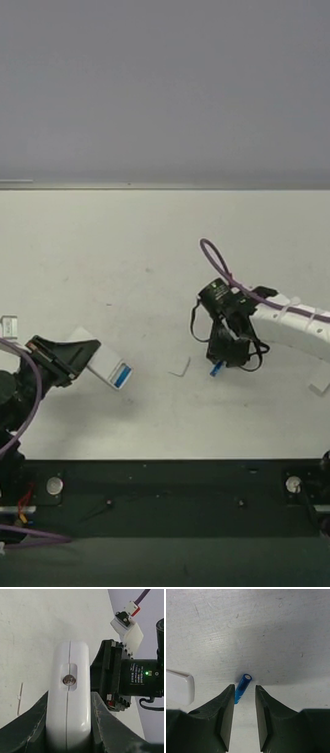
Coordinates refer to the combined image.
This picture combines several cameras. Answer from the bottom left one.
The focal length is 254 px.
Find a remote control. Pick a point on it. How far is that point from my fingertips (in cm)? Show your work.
Where the fingertips would meet: at (73, 695), depth ≈ 14.9 cm
Remote control: at (71, 692), depth ≈ 9.6 cm
Forward = object depth - fingertip depth = 9.6 - 14.9 = -5.3 cm
Right of the fingertips ≈ 0.1 cm
Down from the fingertips ≈ -0.7 cm
Total distance = √(forward² + right² + down²) = √((-5.3)² + 0.1² + (-0.7)²) = 5.3 cm
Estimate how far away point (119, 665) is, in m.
0.366
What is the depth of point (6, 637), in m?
0.350
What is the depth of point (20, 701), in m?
0.340
